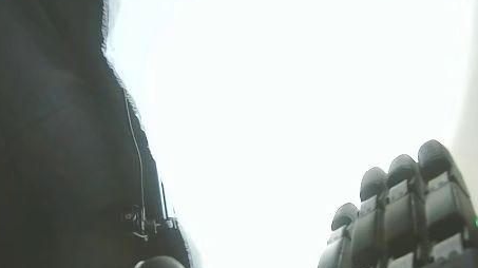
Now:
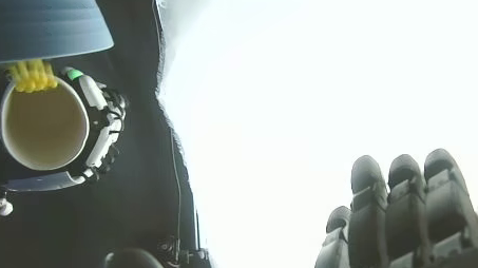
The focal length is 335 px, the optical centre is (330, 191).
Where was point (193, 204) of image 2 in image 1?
[156, 172]
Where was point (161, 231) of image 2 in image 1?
[126, 202]
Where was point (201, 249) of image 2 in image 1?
[169, 218]
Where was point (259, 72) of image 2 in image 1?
[212, 20]
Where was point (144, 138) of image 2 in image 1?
[95, 102]
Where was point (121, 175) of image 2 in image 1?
[76, 145]
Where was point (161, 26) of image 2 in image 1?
out of view
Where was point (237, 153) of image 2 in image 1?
[198, 113]
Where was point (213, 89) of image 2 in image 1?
[165, 42]
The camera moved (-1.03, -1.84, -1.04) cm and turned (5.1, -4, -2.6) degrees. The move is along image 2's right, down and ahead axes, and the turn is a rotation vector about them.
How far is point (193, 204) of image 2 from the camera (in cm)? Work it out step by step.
Same point in image 1: (156, 172)
Lens distortion: small
Corrected for the turn = (156, 172) rotated by (-5.1, 4, 2.6) degrees = (185, 195)
Disparity in y = 195 − 204 = -9 px, too small to triangulate
Depth by eye ≈ 57.3 cm
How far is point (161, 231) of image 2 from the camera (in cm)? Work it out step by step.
Same point in image 1: (126, 202)
Lens distortion: too large to triangulate
Depth by eye ≈ 59.3 cm
